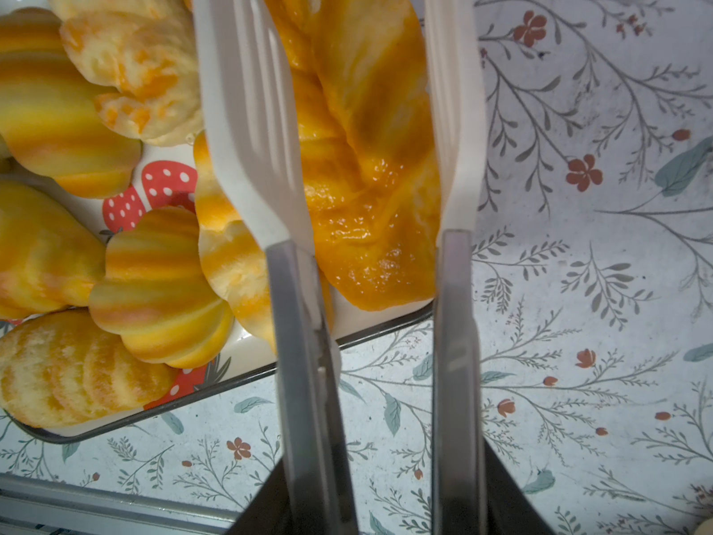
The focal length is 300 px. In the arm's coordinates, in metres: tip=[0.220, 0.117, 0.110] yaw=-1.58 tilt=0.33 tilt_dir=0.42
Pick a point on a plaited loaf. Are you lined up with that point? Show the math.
Plaited loaf: at (363, 184)
Spot straight below the gripper: (406, 327)
Offset right in the picture ≈ -0.020 m
Offset up in the picture ≈ 0.075 m
Picture right, in the arm's axes = (cos(yaw), sin(yaw)) = (cos(-1.58), sin(-1.58)) = (-0.009, -1.000)
Picture up, in the arm's axes = (-sin(yaw), cos(yaw)) = (1.000, -0.009)
Move = offset right · picture right + offset up · picture up = -0.020 · (-0.009, -1.000) + 0.075 · (1.000, -0.009) = (0.075, 0.019) m
Target = tip + move = (0.220, 0.117) + (0.075, 0.019) = (0.295, 0.136) m
Length of the move = √(0.075² + 0.019²) = 0.077 m
Lined up (within 0.02 m)? 0.077 ≥ 0.02, so no
